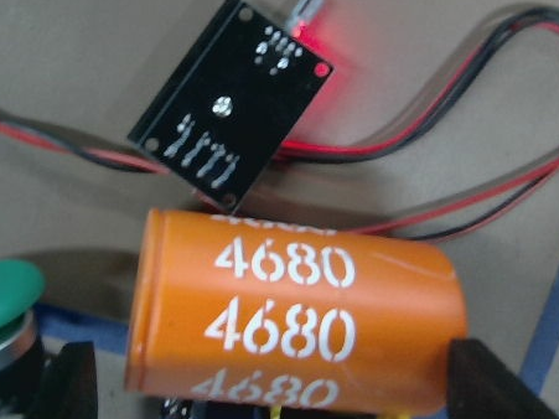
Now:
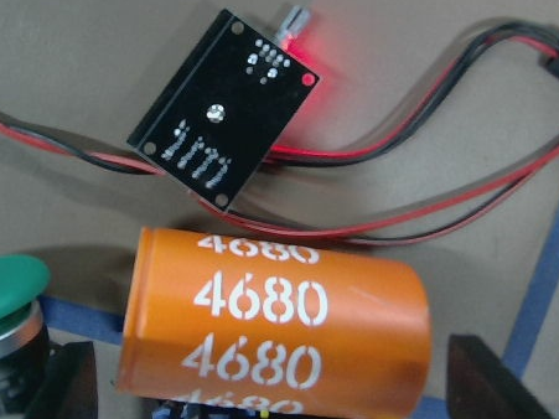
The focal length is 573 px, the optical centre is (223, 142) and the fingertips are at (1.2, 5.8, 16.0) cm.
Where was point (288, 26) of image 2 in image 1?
[299, 12]
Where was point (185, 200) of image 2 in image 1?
[189, 200]
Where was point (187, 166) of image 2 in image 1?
[192, 164]
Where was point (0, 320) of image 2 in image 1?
out of view
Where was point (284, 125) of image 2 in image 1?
[295, 119]
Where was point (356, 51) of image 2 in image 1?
[372, 39]
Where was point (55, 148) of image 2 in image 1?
[50, 144]
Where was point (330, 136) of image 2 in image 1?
[343, 131]
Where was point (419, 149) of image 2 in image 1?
[438, 143]
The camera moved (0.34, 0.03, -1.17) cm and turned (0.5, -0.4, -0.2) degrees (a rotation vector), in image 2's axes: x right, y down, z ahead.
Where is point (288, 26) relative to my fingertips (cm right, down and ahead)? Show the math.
Same point in image 1: (299, 12)
Lens distortion: small, but there's too little parallax to triangulate reliably
Depth by eye: about 17.7 cm
Right of the camera = (x - centre x) * depth / focal length = (288 - 223) * 17.7 / 573 = 2.0 cm
Down from the camera = (y - centre y) * depth / focal length = (26 - 142) * 17.7 / 573 = -3.6 cm
From the fingertips = (right, down, depth) - fingertips = (2.0, -3.6, 17.7) - (1.2, 5.8, 16.0) = (0.8, -9.4, 1.7) cm
Is that point where the fingertips would close? no
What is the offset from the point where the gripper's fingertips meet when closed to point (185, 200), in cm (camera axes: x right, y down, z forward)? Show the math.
Same point in image 1: (189, 200)
Lens distortion: small
Without the rotation = (189, 200) rotated by (-0.5, 0.4, 0.2) degrees = (193, 205)
Disparity in x = 193 - 185 = 8 px, too small to triangulate
Depth by eye: about 18.6 cm
Right of the camera = (x - centre x) * depth / focal length = (185 - 223) * 18.6 / 573 = -1.2 cm
Down from the camera = (y - centre y) * depth / focal length = (200 - 142) * 18.6 / 573 = 1.9 cm
From the fingertips = (right, down, depth) - fingertips = (-1.2, 1.9, 18.6) - (1.2, 5.8, 16.0) = (-2.4, -3.9, 2.6) cm
Is that point where the fingertips would close? no
